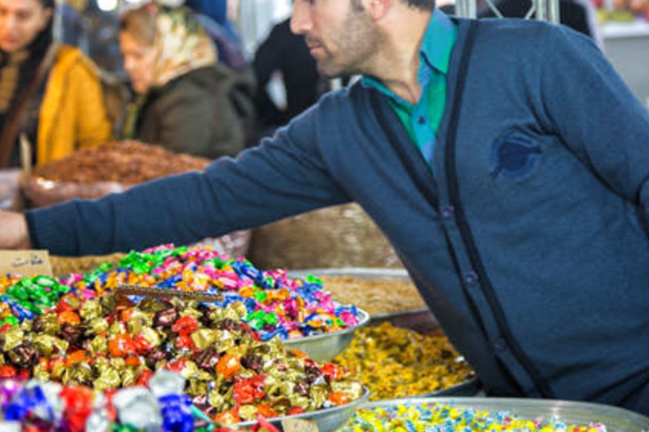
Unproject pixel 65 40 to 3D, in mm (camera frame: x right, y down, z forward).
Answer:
(-1928, -1309, 10170)

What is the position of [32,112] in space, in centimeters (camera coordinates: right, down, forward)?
(-101, -36, 474)

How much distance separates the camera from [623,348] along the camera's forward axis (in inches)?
90.3

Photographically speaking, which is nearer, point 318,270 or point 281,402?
point 281,402

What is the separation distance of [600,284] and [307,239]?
170cm

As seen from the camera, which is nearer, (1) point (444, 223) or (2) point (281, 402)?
(2) point (281, 402)

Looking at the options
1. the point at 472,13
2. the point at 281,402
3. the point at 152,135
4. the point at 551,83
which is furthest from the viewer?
the point at 152,135

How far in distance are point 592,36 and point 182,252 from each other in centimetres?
345

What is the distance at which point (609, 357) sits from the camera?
230 centimetres

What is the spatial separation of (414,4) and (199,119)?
2.63 meters

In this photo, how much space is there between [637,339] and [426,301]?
0.36 meters

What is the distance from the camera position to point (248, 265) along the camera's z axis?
2.41m

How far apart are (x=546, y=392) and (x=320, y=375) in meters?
0.66

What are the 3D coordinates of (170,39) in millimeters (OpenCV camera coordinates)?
(-549, -629, 4887)

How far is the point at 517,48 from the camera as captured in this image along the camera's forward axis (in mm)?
2248

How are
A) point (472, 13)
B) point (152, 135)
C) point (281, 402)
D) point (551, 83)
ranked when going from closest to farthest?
point (281, 402)
point (551, 83)
point (472, 13)
point (152, 135)

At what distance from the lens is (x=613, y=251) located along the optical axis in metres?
2.27

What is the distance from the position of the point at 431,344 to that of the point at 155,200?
23.6 inches

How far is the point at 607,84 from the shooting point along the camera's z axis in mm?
2212

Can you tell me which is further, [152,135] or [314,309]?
[152,135]

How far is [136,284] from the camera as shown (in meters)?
2.19

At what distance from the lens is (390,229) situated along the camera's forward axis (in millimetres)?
2365

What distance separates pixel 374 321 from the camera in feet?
9.02
